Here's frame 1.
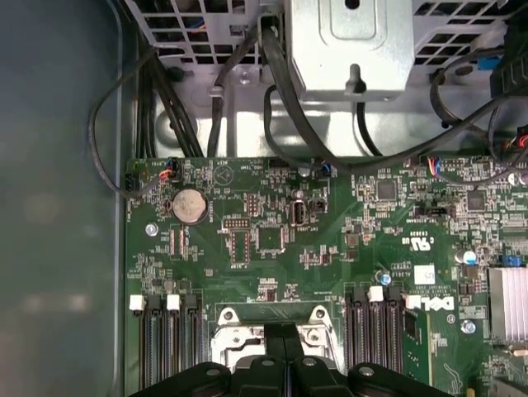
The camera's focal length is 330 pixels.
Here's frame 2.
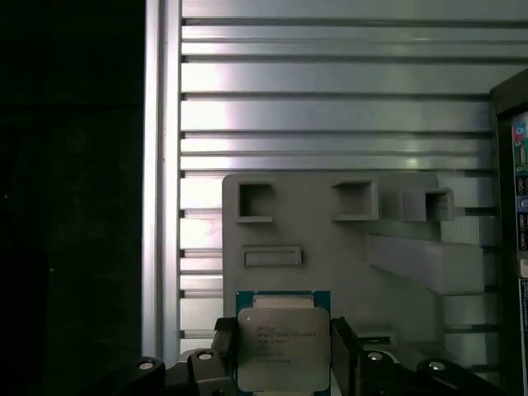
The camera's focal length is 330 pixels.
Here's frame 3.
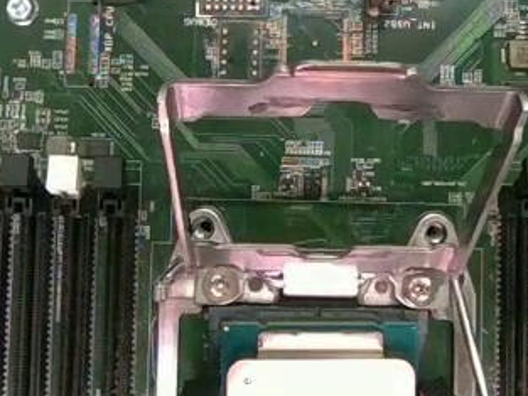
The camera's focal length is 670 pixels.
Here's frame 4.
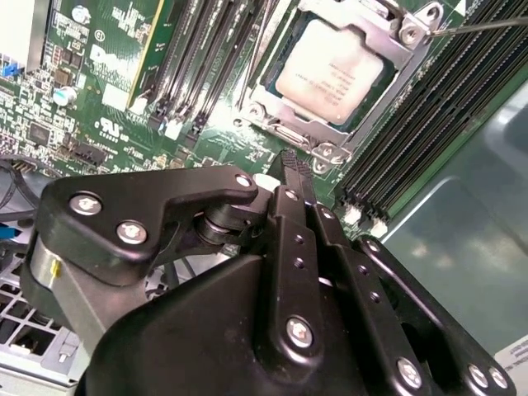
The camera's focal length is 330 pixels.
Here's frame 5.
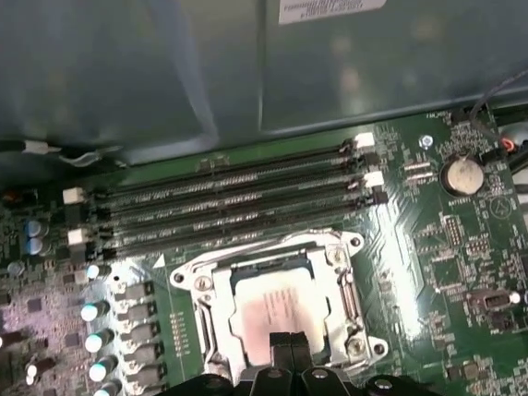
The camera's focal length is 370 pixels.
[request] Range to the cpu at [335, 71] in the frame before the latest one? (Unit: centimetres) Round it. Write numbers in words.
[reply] Sixteen centimetres
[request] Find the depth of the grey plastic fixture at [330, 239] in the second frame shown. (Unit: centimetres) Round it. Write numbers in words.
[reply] Thirty-two centimetres
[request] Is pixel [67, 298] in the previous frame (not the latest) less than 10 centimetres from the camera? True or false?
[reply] True
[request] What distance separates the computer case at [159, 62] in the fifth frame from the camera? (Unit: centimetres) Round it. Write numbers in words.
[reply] Eleven centimetres
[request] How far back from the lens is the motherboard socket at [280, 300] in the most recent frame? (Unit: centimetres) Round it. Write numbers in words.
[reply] Eighteen centimetres
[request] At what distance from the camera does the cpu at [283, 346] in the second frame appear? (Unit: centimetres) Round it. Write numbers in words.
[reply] Fifteen centimetres
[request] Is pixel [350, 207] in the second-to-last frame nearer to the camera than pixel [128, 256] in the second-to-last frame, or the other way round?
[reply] Pixel [128, 256] in the second-to-last frame
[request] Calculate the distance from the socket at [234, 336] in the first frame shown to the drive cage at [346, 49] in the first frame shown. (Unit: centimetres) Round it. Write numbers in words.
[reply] Sixteen centimetres
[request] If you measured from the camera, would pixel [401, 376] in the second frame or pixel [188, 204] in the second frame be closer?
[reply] Pixel [401, 376] in the second frame
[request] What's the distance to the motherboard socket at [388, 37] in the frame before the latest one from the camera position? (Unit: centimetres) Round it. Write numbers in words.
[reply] Fifteen centimetres
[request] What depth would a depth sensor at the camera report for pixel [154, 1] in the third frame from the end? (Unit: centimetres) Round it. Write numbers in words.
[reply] Sixteen centimetres
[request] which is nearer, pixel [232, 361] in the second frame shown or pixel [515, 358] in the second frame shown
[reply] Pixel [232, 361] in the second frame shown
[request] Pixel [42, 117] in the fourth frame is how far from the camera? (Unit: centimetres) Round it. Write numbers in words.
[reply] Nineteen centimetres
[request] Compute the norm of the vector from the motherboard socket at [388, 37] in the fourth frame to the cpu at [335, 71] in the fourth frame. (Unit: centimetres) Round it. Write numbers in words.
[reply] Three centimetres
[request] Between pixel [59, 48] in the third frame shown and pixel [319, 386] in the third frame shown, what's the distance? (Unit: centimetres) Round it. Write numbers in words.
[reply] Ten centimetres
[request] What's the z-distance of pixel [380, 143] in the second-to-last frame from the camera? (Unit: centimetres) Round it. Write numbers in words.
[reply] Nineteen centimetres
